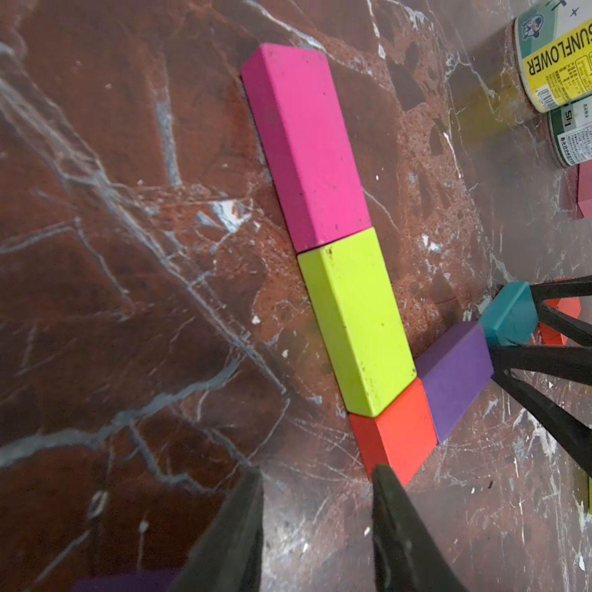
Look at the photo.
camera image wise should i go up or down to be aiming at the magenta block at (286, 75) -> up
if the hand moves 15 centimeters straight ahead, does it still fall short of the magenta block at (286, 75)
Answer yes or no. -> no
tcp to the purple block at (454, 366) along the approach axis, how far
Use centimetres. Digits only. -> 6.0
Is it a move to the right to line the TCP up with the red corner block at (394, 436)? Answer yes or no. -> yes
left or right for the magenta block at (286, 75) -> left
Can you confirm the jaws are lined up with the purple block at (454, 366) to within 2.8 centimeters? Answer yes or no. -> no
